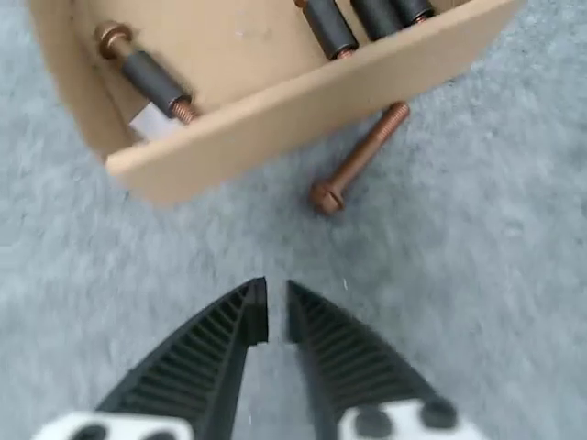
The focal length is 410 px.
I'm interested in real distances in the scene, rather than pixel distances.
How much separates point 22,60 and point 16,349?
159mm

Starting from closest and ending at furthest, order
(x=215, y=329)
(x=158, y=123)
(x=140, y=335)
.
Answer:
(x=215, y=329) → (x=140, y=335) → (x=158, y=123)

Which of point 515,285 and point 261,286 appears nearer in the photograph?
point 261,286

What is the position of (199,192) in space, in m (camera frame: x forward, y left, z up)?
(0.218, 0.049, 0.015)

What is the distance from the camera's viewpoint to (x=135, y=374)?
0.088 metres

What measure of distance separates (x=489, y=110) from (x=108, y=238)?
0.727ft

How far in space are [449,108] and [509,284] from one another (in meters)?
0.102

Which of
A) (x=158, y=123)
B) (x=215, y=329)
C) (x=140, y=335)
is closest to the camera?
(x=215, y=329)

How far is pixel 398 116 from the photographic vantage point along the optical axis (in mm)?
225

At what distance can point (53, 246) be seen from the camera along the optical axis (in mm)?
214

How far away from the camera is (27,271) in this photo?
0.211 m

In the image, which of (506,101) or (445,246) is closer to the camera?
(445,246)

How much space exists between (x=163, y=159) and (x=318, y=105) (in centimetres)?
7.0

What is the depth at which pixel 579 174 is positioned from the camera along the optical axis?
0.232 meters

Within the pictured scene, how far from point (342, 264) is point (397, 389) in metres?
0.134

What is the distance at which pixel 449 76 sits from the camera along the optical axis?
0.749ft

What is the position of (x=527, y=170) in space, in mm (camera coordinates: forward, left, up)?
(231, -131, 28)

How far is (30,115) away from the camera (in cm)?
22.8

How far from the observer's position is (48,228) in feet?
0.707

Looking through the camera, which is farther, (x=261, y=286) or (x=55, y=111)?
(x=55, y=111)

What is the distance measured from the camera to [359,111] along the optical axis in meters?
0.214

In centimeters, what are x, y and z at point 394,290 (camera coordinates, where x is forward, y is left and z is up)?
(21.4, -5.3, -3.6)

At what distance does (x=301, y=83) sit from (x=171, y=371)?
4.61 inches
